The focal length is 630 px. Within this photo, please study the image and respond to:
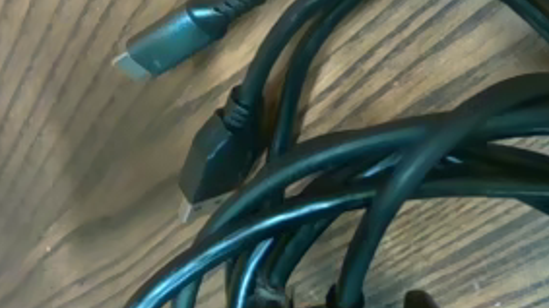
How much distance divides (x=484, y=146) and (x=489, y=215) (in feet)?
0.132

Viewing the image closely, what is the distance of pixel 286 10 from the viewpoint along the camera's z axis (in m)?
0.136

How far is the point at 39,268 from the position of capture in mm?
241

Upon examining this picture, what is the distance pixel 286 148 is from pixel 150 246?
71 millimetres

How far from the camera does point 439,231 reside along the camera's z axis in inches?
5.85

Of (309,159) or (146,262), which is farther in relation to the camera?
(146,262)

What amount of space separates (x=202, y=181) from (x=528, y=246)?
7.8 cm

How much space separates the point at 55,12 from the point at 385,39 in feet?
0.326

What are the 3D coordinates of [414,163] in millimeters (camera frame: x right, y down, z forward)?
(22, 2, 99)

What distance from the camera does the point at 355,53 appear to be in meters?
0.140

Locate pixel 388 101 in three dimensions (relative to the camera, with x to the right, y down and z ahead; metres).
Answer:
(0.026, -0.012, 0.141)

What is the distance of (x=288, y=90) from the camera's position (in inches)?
5.83

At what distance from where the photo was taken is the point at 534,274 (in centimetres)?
14.1

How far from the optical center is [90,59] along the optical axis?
184 millimetres

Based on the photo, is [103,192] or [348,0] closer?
[348,0]

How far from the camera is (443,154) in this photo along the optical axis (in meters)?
0.098

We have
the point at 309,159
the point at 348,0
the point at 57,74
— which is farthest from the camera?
the point at 57,74

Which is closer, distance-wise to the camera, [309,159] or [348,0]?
[309,159]

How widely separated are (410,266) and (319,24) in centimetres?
6.5

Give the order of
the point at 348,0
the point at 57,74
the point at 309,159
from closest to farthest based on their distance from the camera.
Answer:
the point at 309,159
the point at 348,0
the point at 57,74

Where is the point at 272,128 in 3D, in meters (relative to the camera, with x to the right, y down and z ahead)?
(0.000, -0.006, 0.156)

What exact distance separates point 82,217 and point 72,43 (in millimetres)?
61

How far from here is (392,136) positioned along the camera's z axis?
10.3 centimetres
